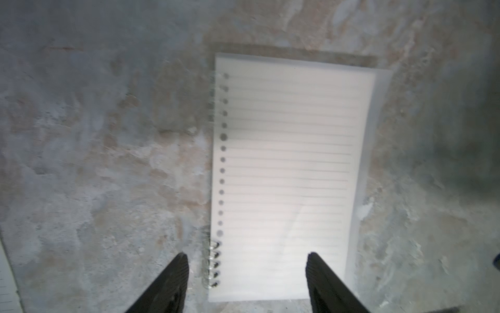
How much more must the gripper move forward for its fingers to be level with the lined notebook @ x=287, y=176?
3.4 inches
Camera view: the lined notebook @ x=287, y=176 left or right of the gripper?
right
